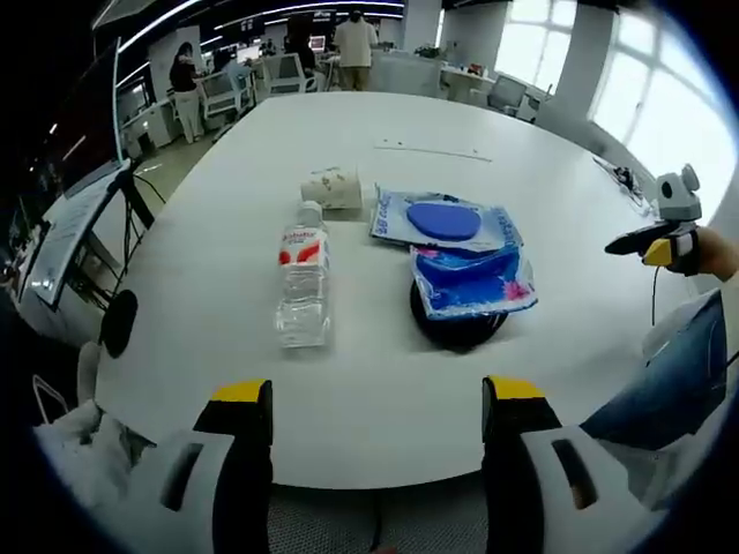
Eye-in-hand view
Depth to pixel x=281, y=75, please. 175.9 centimeters
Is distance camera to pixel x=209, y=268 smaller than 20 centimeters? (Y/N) N
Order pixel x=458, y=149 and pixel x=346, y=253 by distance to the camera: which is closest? pixel x=346, y=253
